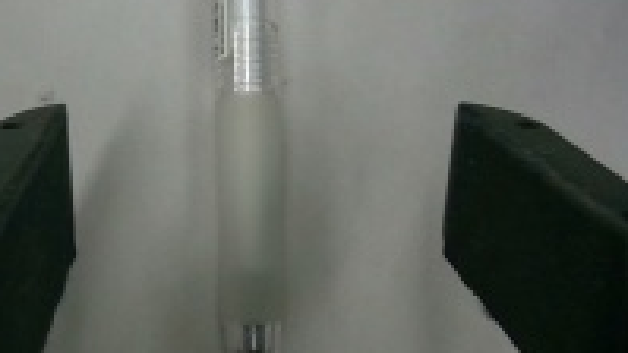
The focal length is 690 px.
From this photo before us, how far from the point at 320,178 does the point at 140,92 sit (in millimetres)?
38

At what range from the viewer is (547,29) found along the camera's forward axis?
15.0 centimetres

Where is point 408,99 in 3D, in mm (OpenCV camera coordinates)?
(18, -16, 139)

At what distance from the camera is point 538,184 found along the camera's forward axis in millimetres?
84

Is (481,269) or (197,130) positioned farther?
(197,130)

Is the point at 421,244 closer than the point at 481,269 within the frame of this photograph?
No

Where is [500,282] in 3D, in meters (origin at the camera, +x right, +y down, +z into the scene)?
(0.023, 0.013, 0.094)

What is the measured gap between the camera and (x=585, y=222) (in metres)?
0.077

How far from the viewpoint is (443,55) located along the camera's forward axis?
0.143m

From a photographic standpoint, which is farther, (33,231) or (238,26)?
(238,26)

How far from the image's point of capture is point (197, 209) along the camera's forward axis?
125mm

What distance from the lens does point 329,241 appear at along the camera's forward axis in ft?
0.426

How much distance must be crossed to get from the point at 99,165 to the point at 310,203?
40 mm

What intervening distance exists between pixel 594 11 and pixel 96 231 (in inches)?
4.47

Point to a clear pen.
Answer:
[247,137]

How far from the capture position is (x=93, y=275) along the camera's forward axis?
0.118m

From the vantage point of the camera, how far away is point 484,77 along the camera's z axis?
5.68 inches

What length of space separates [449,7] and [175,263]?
0.077 m
